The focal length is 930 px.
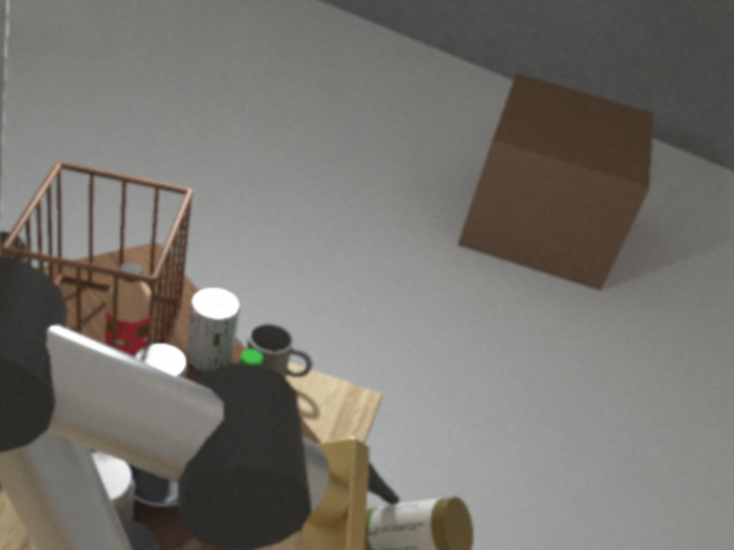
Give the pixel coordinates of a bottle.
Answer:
[420, 532]

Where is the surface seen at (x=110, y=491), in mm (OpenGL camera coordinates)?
(-305, -258, -1070)

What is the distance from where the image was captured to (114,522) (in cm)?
85.3

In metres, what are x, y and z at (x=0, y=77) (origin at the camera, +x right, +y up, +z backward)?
(-0.329, 0.177, -0.833)

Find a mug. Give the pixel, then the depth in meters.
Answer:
[276,342], 1.439 meters

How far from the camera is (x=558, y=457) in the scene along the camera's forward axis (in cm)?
242.8

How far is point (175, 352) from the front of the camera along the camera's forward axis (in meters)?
1.276

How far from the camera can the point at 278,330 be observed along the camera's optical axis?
4.676 ft

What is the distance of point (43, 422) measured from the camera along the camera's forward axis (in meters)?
0.691

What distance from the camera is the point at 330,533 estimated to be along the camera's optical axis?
0.831 meters

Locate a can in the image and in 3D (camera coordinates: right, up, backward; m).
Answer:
[212,329], at (-0.230, -0.081, -1.363)

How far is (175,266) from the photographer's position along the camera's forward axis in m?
1.375

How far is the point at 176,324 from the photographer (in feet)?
4.892
